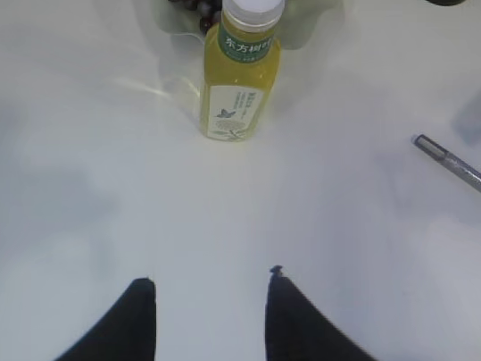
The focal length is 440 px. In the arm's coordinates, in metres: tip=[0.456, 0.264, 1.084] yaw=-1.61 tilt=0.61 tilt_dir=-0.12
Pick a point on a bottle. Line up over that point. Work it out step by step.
Bottle: pixel (243, 49)
Where the gripper would land: (187, 302)
Offset right in the image ~ 0.033 m
Offset up in the image ~ 0.177 m
Image right, in the arm's axes = (cos(yaw), sin(yaw)) = (cos(-1.61), sin(-1.61)) = (-0.039, -0.999)
Image up, in the arm's axes = (-sin(yaw), cos(yaw)) = (0.999, -0.039)
Move = offset right * image right + offset up * image up = 0.033 * (-0.039, -0.999) + 0.177 * (0.999, -0.039) = (0.176, -0.040) m
New position = tip + move = (0.456, 0.264) + (0.176, -0.040) = (0.632, 0.224) m
Distance to move = sqrt(0.176**2 + (-0.040)**2) = 0.180 m
Lined up before moving (within 0.02 m)? 0.180 >= 0.02, so no
